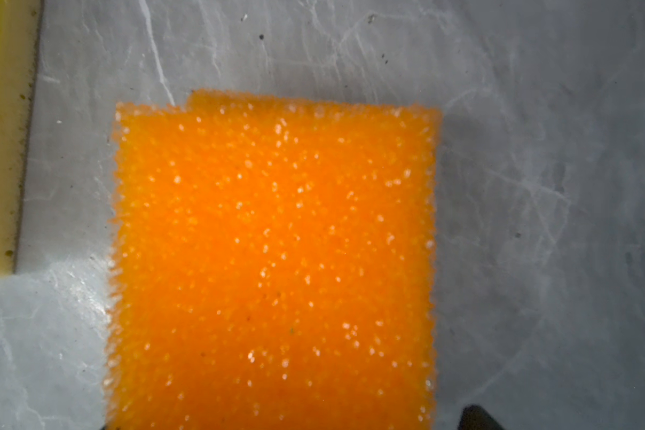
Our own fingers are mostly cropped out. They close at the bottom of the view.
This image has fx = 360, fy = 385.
- Is the orange sponge at (x=220, y=284) less than 0.02 metres from the gripper's fingertips?
- no
